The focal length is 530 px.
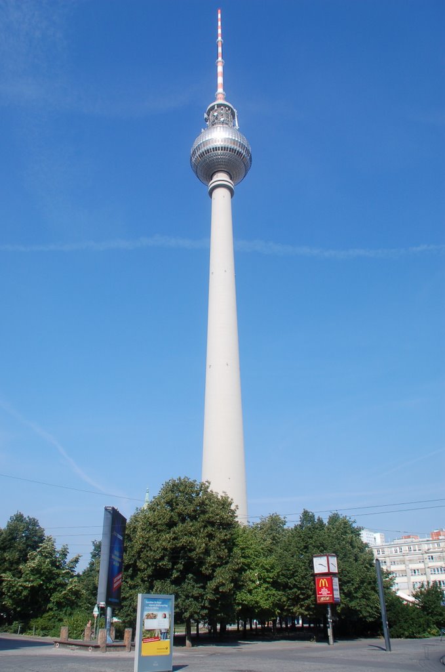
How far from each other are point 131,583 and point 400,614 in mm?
27421

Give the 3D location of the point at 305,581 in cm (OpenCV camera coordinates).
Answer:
(697, 2065, 4441)

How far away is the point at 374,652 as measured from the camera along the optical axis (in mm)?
32719

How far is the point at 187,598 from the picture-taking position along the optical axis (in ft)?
121

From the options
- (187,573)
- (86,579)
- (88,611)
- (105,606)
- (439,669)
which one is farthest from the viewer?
(86,579)

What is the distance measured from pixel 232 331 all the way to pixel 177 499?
34.7 metres

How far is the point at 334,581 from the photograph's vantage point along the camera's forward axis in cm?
3897

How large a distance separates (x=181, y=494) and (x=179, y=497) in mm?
353

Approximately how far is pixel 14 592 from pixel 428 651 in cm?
4066

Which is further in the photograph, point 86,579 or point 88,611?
point 86,579

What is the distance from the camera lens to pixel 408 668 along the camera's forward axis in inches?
942

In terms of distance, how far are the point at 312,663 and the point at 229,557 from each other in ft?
45.5

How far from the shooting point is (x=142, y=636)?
2062 centimetres

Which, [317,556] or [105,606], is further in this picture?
[317,556]

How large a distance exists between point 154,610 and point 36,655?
12.3m

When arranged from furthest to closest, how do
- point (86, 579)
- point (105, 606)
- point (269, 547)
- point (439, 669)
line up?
point (86, 579) → point (269, 547) → point (105, 606) → point (439, 669)

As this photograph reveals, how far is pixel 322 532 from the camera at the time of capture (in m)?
48.3

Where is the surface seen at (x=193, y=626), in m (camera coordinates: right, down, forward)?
(-3.67, 36.91, 67.00)

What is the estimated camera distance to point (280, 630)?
219 feet

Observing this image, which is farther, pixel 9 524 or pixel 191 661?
pixel 9 524

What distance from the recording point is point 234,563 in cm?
3888

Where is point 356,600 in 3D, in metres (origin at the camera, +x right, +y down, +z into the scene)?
(11.19, 22.03, 43.84)

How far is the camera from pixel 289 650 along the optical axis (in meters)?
35.7
